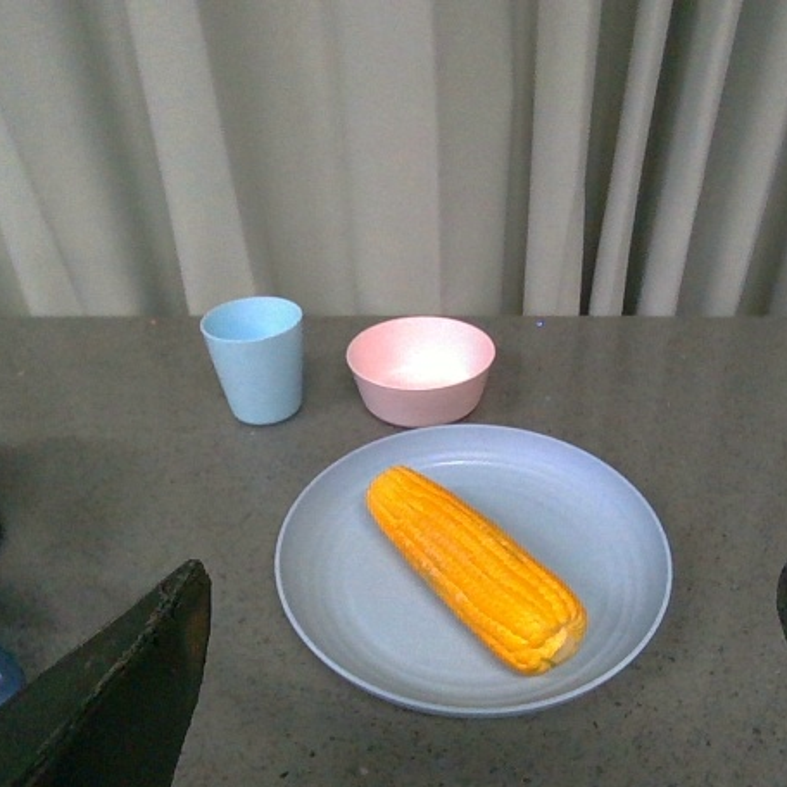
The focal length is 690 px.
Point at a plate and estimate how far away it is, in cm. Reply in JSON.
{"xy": [356, 603], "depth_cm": 38.5}
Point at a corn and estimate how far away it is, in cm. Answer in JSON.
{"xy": [506, 596], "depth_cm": 33.8}
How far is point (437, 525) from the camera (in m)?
0.377
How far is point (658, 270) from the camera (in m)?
0.673
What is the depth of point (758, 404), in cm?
56.6
